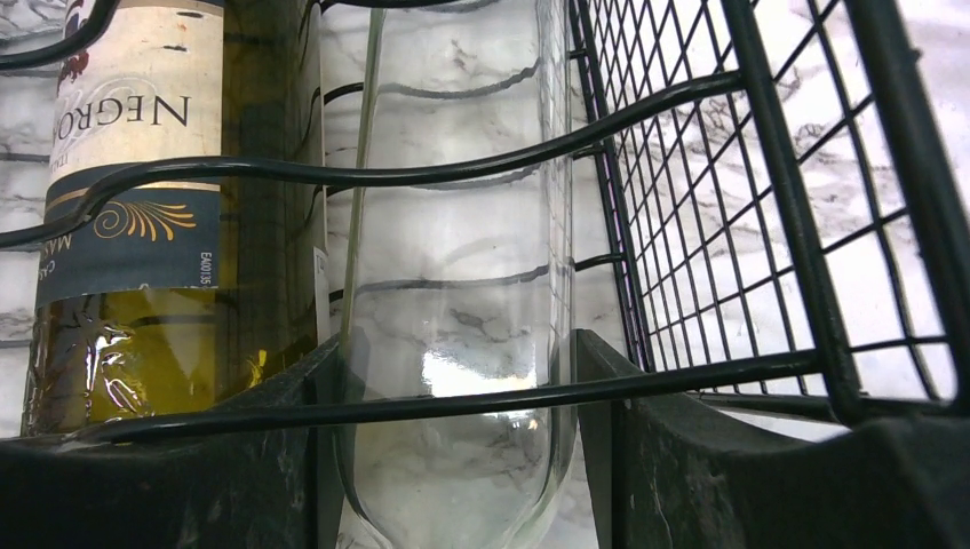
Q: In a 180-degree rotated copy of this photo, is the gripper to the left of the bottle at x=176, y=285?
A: yes
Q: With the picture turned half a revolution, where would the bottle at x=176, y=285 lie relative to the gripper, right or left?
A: right
